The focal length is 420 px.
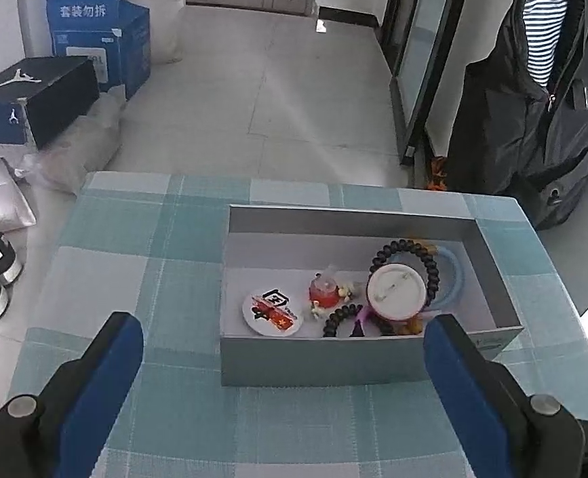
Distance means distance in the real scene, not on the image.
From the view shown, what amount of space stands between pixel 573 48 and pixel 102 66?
127.3cm

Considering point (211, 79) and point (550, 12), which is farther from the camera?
point (211, 79)

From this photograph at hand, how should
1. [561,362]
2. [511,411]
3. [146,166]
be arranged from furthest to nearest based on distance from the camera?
[146,166]
[561,362]
[511,411]

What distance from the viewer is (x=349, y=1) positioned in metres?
2.133

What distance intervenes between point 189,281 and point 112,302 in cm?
5.9

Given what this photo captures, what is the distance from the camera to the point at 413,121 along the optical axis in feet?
3.582

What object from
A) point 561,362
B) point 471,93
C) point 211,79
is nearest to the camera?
point 561,362

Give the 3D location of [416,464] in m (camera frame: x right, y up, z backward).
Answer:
(0.075, -0.140, -0.223)

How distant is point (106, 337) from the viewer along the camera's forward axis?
0.309 ft

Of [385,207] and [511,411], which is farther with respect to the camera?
[385,207]

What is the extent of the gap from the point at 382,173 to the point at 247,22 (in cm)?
133.5

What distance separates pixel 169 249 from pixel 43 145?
728mm

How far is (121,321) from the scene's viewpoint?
10.2 centimetres

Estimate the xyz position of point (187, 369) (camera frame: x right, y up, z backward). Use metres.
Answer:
(-0.066, -0.083, -0.248)

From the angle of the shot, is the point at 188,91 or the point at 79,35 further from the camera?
the point at 188,91

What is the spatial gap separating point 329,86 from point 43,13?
108.8 cm

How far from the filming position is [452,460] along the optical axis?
22.6 cm

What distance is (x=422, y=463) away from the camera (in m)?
0.224

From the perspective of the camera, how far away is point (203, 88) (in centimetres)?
139.3

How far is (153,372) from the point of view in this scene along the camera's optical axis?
24.2cm

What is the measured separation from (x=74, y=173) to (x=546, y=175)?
36.39 inches

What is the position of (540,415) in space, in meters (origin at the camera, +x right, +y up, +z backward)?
(0.050, -0.037, -0.069)

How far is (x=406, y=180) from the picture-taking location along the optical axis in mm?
1161
